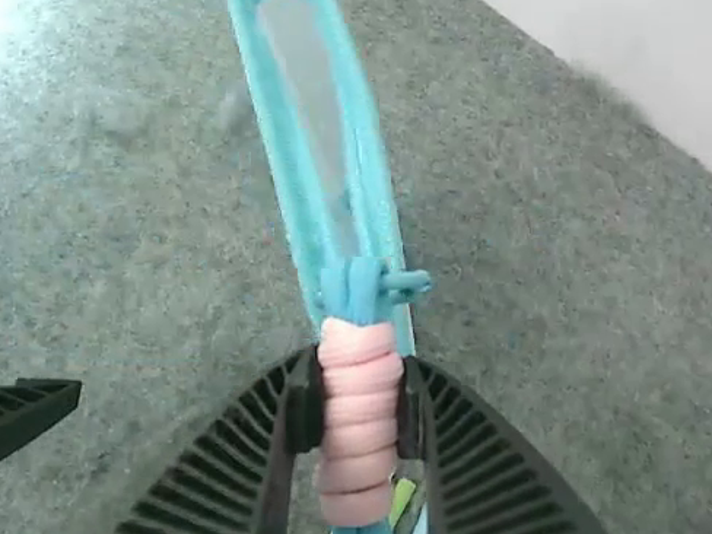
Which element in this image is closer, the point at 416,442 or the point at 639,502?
the point at 416,442

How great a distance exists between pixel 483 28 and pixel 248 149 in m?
0.186

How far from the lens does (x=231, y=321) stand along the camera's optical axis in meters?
0.358

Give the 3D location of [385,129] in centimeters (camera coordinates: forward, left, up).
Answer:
(41.2, -1.9, 8.6)

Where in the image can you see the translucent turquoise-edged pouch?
(307, 108)

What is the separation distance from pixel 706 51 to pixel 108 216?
358 mm

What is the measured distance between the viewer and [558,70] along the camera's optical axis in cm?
44.2

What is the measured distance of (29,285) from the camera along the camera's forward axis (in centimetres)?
35.8

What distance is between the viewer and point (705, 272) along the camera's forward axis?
1.294 feet

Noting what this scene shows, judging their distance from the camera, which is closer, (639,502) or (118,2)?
(639,502)

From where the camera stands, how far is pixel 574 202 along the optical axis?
40.5cm

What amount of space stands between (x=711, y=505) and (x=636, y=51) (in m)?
0.274

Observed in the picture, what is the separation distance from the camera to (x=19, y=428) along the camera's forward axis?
15.4 cm

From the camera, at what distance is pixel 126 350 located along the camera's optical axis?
13.74 inches

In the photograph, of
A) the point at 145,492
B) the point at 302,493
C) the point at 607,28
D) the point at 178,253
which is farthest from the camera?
the point at 607,28

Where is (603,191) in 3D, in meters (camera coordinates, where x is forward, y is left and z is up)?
(0.410, -0.158, 0.048)

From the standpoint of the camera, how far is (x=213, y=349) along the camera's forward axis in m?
0.352

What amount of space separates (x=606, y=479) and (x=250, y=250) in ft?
0.756
